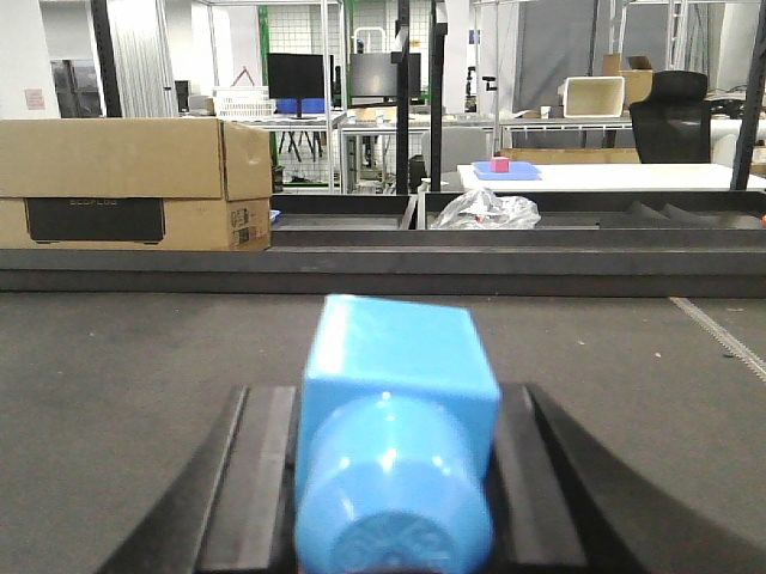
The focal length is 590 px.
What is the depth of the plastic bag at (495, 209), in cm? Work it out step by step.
True span ~ 25.7 cm
Endpoints: (444, 209), (536, 209)
Span in pixels = 536 - 444 = 92 px
Distance from the camera = focal length * true span / span in pixels = 590 * 25.7 / 92 = 164.8 cm
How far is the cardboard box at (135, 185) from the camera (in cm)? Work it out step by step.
True span ~ 21.1 cm
Endpoints: (135, 120), (135, 248)
Span in pixels = 248 - 120 = 128 px
Distance from the camera = focal length * true span / span in pixels = 590 * 21.1 / 128 = 97.3 cm
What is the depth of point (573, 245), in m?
1.160
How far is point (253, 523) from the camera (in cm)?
7.8
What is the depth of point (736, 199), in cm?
182.5
